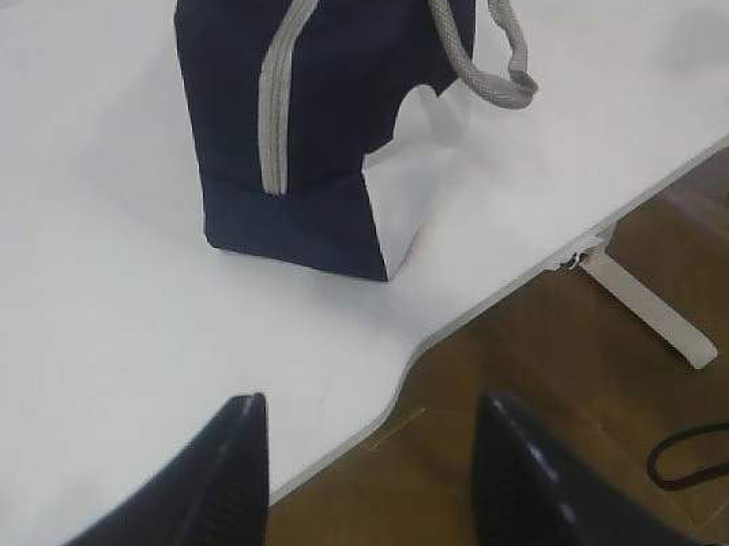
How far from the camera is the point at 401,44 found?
0.357m

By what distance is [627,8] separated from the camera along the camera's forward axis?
639 millimetres

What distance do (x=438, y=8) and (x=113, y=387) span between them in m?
0.309

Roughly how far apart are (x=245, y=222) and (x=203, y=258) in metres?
0.066

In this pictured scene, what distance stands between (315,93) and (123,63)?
1.189ft

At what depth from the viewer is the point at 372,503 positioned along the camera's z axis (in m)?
1.088

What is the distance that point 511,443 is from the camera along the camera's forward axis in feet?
0.318

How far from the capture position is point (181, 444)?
0.418m

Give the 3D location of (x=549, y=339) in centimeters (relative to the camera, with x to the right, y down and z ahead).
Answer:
(34.6, 12.5, 126.0)

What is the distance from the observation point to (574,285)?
52.12 inches

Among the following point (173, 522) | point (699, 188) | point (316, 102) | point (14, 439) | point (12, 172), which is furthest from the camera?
point (699, 188)

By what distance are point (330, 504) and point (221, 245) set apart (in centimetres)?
71.9

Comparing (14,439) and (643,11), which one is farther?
(643,11)

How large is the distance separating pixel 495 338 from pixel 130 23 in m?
0.851

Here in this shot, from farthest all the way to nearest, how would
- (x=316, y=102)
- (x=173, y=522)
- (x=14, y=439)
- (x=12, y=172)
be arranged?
(x=12, y=172), (x=14, y=439), (x=316, y=102), (x=173, y=522)

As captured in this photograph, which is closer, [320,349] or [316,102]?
[316,102]

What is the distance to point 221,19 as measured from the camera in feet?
1.101

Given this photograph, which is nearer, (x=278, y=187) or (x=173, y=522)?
(x=173, y=522)

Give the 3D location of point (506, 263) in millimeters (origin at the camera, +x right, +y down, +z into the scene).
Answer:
(102, -7, 482)

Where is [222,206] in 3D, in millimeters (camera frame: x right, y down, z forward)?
(-95, -45, 447)

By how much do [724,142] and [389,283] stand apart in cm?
30.4

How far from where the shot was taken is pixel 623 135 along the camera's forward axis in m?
0.548

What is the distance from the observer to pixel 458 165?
0.538 meters
